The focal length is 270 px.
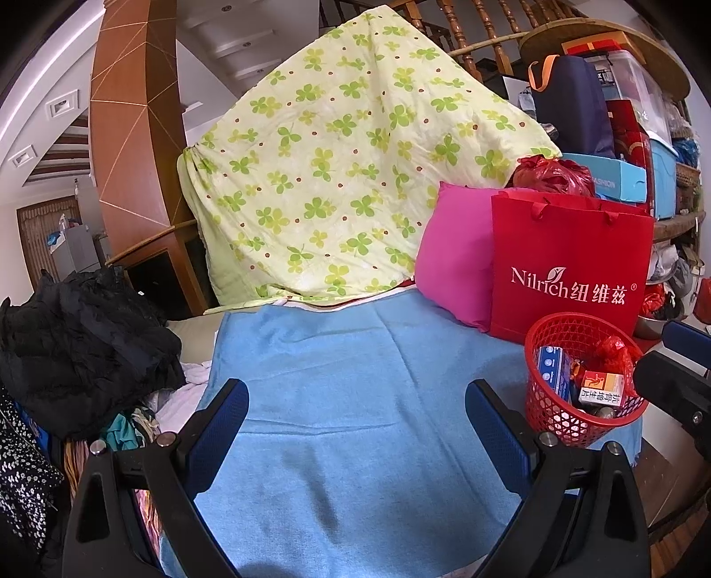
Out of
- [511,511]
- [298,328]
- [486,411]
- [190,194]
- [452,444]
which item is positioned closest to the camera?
[486,411]

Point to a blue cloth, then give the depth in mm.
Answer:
(355, 391), 564 mm

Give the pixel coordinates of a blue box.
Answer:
(552,369)

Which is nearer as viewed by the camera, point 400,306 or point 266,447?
point 266,447

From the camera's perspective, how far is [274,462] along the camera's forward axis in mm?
424

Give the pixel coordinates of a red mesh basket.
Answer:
(552, 402)

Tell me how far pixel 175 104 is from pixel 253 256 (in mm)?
1023

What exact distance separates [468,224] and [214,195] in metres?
1.03

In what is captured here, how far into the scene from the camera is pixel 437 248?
76.2 cm

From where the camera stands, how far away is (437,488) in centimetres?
32.4

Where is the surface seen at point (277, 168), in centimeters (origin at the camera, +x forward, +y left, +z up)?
(106.0, 33.8, 59.7)

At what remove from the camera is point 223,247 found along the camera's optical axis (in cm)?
112.3

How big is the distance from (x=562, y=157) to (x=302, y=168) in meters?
1.02

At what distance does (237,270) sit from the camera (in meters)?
1.18

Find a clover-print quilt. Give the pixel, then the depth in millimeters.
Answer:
(351, 178), 1105 millimeters

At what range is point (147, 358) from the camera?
54.1cm

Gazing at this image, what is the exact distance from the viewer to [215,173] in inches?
40.26

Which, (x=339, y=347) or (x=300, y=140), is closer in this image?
(x=339, y=347)

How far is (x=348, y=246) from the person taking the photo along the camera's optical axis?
113.8 cm

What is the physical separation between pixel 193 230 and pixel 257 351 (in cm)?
73.5

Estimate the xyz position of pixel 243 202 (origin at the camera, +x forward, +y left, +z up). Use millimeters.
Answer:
(1070, 489, 447)

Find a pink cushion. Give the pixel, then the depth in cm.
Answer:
(453, 248), 68.7 cm

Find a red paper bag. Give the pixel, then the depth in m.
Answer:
(571, 267), 0.376 m
